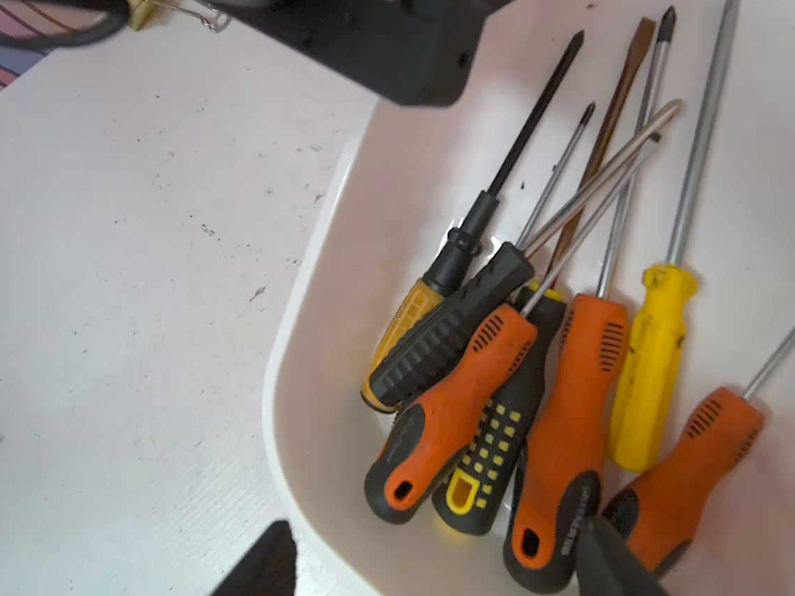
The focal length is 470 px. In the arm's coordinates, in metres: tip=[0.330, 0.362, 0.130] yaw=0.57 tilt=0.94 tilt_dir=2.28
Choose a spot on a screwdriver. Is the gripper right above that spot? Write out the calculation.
Screwdriver: pixel (644, 394)
Spot straight below the gripper: (495, 536)
Gap right in the picture ≈ 0.058 m
Gap up in the picture ≈ 0.044 m
Picture right, in the arm's axes = (cos(yaw), sin(yaw)) = (cos(0.57), sin(0.57)) = (0.842, 0.540)
Picture up, in the arm's axes = (-sin(yaw), cos(yaw)) = (-0.540, 0.842)
Move = gap right · picture right + gap up · picture up = 0.058 · (0.842, 0.540) + 0.044 · (-0.540, 0.842) = (0.025, 0.068) m
Goal = tip + move = (0.330, 0.362) + (0.025, 0.068) = (0.355, 0.430) m
Distance to move = √(0.025² + 0.068²) = 0.072 m
Lined up (within 0.02 m)? 0.072 ≥ 0.02, so no
